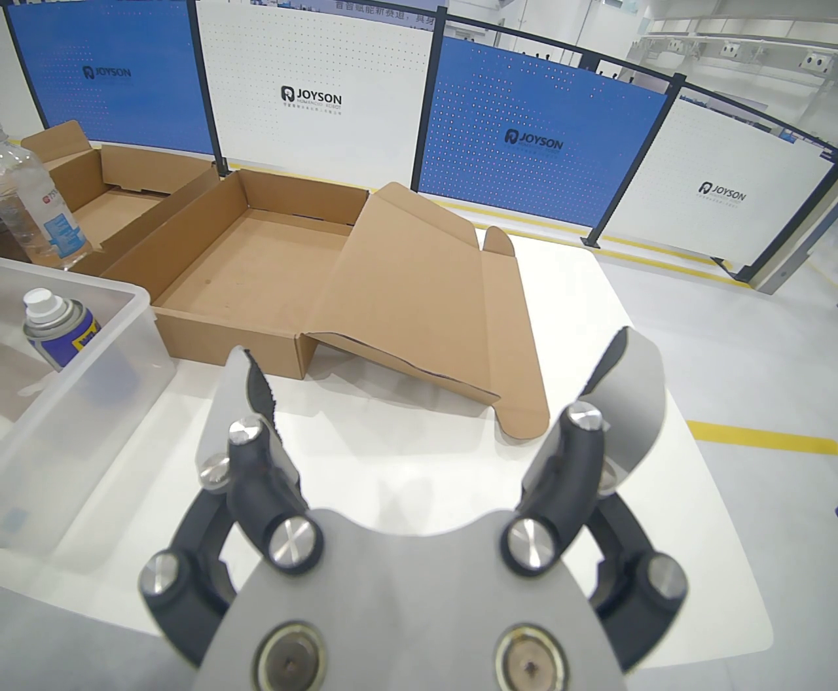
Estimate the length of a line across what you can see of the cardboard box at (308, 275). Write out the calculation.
Actual span ≈ 48.1 cm
Edges: (147, 237), (530, 328)
Apparent span = √((530 − 147)² + (328 − 237)²) = 394 px
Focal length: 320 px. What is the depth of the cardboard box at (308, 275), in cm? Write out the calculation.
Distance = focal length × actual span ÷ apparent span = 320 × 48.1 ÷ 394 = 39.1 cm
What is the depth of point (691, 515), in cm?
28.1
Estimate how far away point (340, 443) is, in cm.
28.2
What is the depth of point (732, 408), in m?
1.464
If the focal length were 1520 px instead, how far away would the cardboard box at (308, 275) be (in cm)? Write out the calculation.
Distance = focal length × actual span ÷ apparent span = 1520 × 48.1 ÷ 394 = 185.6 cm
